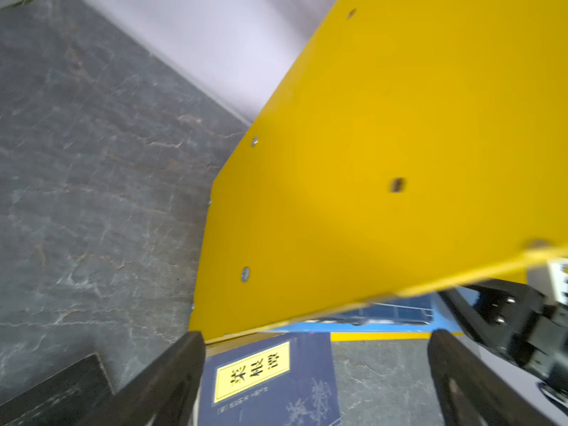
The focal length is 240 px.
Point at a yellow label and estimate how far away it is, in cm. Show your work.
Location: (237, 376)
Edges: (215, 386), (289, 353)
Span in pixels = √((289 − 215)² + (386 − 353)²) = 81 px
Physical span ≈ 8.9 cm
Distance = focal length × physical span / span in pixels = 240 × 8.9 / 81 = 26.4 cm
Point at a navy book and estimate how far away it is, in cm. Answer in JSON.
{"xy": [268, 382], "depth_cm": 26.9}
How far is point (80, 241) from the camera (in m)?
0.235
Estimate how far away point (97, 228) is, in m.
0.247
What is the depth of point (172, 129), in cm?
34.7
